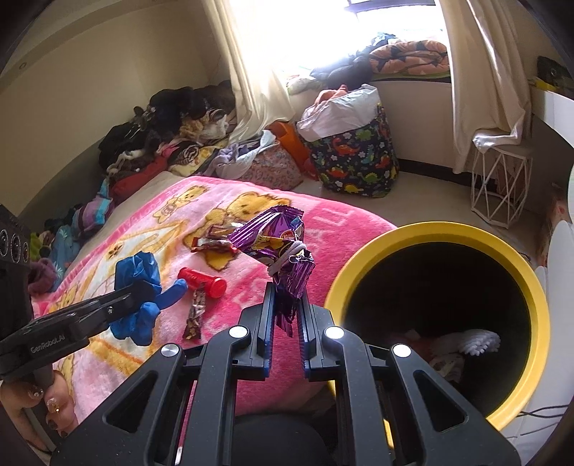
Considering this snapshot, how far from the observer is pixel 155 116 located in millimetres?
1355

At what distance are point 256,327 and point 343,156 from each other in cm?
114.5

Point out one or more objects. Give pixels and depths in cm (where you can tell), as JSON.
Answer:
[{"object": "blue bag", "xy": [138, 267], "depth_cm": 13.4}, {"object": "white wire stand", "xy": [498, 186]}, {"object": "purple snack wrapper", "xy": [276, 244], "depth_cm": 12.3}, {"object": "yellow-rimmed bin", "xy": [362, 258], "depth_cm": 24.6}]

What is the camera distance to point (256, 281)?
0.994 ft

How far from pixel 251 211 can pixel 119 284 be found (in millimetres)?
328

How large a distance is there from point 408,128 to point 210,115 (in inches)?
57.76

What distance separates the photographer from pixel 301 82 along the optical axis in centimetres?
141.5

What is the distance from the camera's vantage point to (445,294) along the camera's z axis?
25.7 centimetres

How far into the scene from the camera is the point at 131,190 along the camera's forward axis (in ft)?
4.194

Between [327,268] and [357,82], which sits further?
[357,82]

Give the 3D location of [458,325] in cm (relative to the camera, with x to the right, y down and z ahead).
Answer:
(27.5, 14.5, 24.8)

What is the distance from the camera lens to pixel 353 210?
373mm

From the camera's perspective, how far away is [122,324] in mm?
115

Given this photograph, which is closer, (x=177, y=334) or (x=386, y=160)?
(x=177, y=334)

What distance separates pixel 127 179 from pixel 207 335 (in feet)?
5.134

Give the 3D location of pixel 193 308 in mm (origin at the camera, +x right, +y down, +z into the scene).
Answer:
(-119, 94, 256)

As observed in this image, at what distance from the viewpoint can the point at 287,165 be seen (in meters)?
1.528
